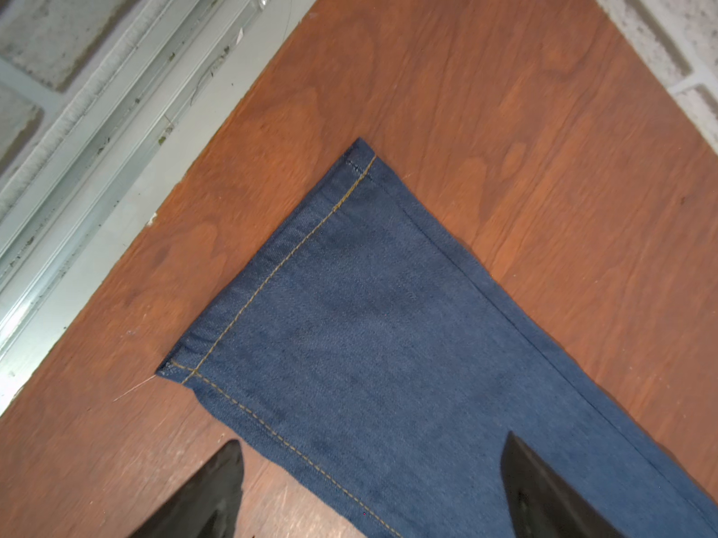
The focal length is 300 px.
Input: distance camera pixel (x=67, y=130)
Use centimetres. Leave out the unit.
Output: 19.3
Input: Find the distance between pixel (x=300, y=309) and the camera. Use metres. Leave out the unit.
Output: 0.179
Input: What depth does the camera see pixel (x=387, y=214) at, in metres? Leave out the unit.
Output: 0.186
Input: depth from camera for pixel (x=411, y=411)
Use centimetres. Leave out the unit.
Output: 19.1
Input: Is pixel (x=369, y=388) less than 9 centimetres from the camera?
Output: No
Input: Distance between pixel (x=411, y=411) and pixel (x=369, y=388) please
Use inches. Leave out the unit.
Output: 1.3
